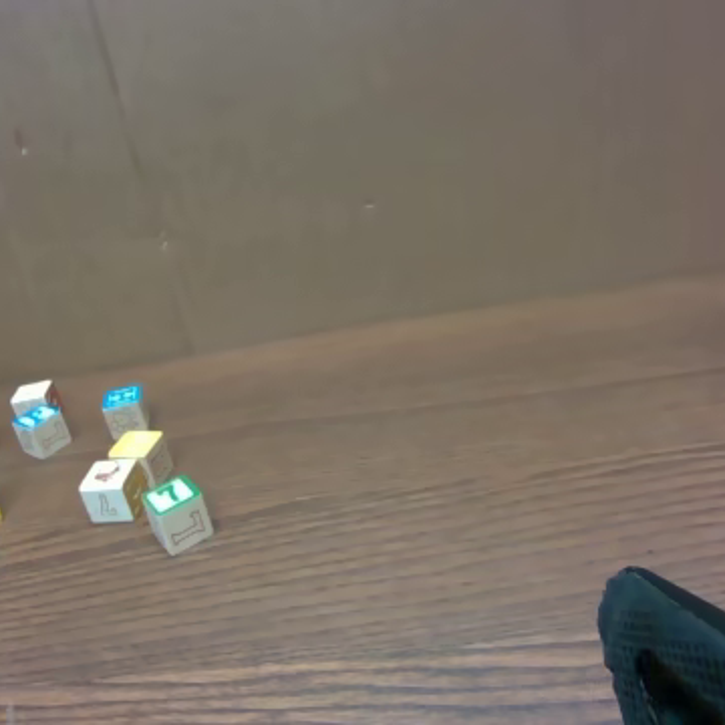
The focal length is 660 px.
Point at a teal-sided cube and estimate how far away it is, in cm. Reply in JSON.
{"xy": [172, 502], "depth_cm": 38.3}
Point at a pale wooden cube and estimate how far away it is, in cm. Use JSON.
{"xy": [115, 484], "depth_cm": 41.5}
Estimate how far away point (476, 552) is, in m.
0.342
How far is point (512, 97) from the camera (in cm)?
53.5
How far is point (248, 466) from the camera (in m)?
0.457
